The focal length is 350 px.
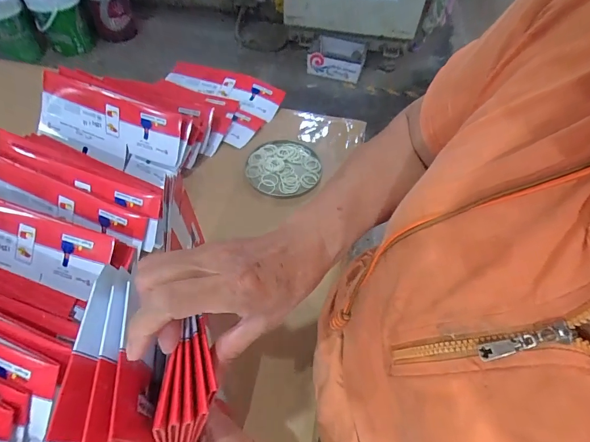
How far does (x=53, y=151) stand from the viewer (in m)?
0.646

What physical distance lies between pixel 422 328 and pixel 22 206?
68.6cm

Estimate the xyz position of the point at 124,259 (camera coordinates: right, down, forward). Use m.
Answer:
(-0.293, 0.064, 0.594)

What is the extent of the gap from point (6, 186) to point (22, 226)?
136 mm

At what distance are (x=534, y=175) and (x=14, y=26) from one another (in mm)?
2937

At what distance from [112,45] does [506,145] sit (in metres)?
2.828

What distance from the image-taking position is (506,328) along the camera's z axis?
163 mm

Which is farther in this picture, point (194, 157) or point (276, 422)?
point (194, 157)

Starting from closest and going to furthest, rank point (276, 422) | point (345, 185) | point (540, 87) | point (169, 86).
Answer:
point (540, 87), point (345, 185), point (276, 422), point (169, 86)

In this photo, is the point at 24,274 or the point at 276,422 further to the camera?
the point at 24,274

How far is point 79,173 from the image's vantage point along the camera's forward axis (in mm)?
607

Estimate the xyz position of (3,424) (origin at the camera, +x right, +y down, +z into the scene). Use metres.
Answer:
(-0.323, 0.225, 0.392)

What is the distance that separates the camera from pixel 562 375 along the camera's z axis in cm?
14.6

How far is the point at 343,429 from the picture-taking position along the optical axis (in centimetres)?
34.1

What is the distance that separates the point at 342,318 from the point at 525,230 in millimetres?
178

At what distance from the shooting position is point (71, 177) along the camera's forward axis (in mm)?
608

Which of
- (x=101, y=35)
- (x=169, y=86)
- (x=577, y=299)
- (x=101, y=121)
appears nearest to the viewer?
(x=577, y=299)

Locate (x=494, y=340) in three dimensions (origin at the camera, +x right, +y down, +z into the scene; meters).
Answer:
(0.094, 0.056, 0.166)

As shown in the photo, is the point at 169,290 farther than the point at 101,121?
No

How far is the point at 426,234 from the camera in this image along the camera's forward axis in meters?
0.196

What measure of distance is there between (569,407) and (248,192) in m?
0.632

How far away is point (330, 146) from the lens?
2.671 feet

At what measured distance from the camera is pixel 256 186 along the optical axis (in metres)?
0.746
